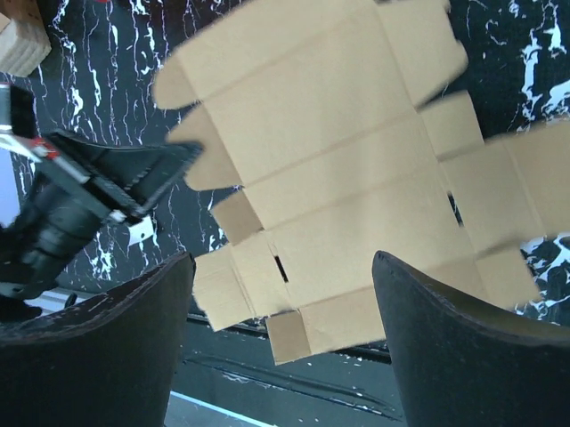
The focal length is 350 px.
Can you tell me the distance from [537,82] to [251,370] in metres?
0.43

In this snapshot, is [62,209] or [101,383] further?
[62,209]

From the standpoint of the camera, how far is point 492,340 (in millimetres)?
63

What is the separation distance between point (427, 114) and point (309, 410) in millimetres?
351

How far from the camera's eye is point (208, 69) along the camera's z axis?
1.033 ft

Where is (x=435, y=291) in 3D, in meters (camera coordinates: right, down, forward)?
(0.041, 0.021, 0.097)

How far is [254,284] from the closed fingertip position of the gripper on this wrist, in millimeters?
220

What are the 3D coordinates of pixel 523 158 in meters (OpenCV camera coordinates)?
(0.186, -0.046, 0.273)

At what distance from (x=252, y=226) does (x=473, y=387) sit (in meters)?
0.29

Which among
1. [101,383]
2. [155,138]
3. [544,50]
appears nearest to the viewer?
[101,383]

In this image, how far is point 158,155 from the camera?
12.40 inches

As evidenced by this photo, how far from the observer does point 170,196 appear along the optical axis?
473 mm

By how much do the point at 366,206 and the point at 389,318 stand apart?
200mm

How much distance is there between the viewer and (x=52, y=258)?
29.9 cm

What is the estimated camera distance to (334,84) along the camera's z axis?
294 mm

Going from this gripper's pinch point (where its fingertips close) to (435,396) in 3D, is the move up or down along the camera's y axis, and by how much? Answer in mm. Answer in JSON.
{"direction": "down", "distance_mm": 26}

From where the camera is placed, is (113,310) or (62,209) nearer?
(113,310)

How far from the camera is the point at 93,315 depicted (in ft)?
0.27

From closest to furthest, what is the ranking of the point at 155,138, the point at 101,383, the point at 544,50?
the point at 101,383, the point at 544,50, the point at 155,138

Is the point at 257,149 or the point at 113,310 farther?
the point at 257,149

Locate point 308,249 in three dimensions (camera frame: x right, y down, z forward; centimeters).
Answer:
(1.9, 3.1, 33.8)

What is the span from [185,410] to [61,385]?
0.55 m

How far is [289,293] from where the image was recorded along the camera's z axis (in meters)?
0.35

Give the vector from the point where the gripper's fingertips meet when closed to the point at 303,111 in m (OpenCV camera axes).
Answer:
(0.015, -0.113, 0.158)

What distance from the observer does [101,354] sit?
0.07 meters

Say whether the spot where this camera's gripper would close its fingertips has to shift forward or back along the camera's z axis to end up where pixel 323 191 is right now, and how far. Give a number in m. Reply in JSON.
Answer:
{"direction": "forward", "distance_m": 0.175}

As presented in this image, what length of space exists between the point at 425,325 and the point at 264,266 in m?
0.27
